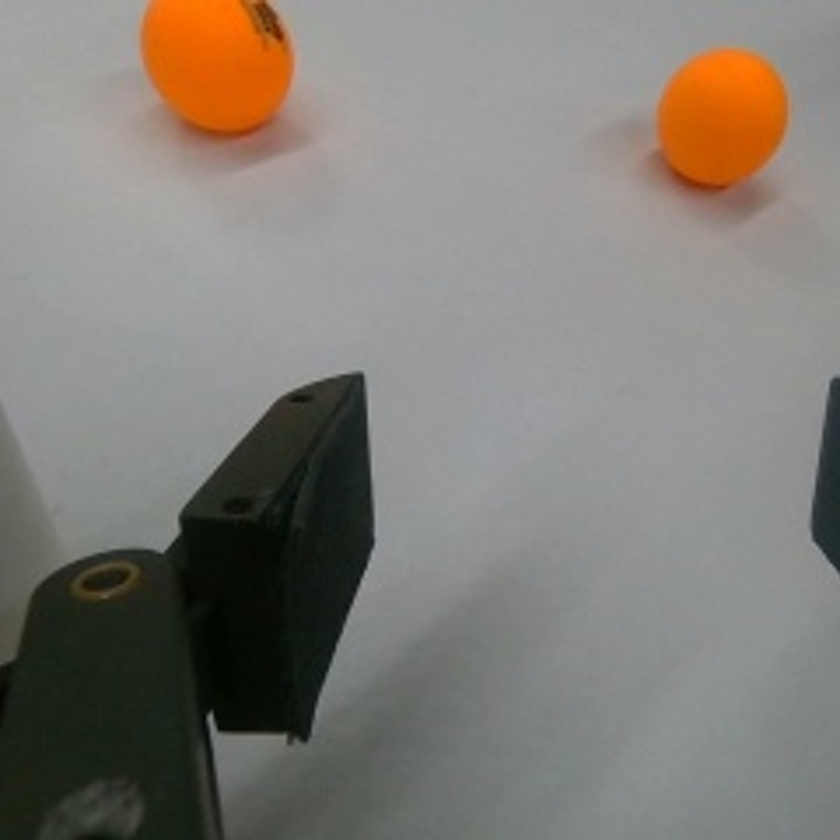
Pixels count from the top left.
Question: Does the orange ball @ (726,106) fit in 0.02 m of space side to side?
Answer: Nope.

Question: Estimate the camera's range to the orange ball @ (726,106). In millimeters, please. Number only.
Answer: 225

